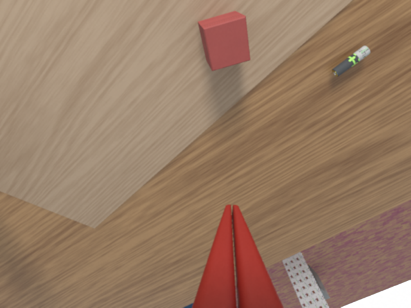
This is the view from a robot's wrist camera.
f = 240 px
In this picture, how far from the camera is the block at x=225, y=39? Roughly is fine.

Around 0.27m.

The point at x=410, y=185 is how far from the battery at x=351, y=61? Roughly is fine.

Around 0.42m.

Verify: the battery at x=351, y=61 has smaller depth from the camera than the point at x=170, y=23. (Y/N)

N.

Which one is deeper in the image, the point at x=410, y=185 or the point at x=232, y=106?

The point at x=410, y=185.

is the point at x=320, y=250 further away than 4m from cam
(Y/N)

N.

